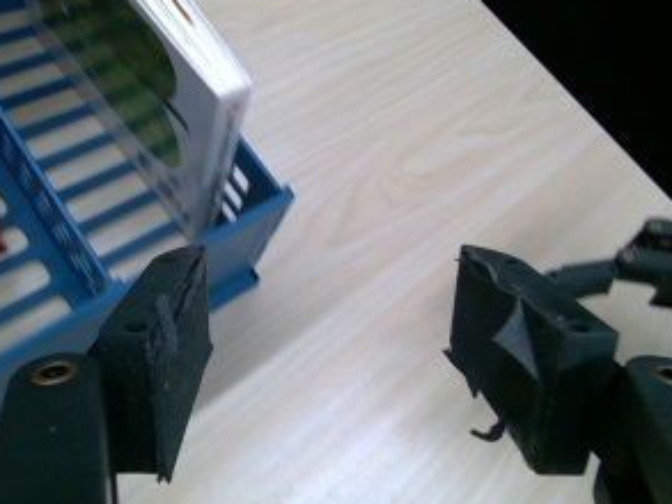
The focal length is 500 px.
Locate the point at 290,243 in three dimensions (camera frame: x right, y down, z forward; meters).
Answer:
(-0.030, -0.005, 0.313)

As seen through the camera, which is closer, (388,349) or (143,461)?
(143,461)

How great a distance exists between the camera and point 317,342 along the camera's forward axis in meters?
0.293

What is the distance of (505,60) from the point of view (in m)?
0.461

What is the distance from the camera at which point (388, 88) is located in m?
0.398

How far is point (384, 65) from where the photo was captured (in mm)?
407

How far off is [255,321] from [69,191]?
13.1cm

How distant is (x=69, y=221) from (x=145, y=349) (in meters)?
0.143

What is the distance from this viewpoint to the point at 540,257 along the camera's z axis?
0.378m

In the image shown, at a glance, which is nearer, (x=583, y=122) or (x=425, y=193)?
(x=425, y=193)

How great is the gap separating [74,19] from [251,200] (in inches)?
5.13

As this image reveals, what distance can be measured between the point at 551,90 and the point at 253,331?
1.165ft

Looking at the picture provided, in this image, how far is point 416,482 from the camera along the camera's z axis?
28.1cm

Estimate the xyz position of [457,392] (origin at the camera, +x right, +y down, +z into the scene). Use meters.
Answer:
(0.074, 0.087, 0.312)

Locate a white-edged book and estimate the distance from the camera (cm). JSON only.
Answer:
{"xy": [150, 88], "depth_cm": 21.6}

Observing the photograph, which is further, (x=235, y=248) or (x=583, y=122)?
(x=583, y=122)

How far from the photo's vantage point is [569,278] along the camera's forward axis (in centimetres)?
26.5

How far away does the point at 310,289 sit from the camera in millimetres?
306
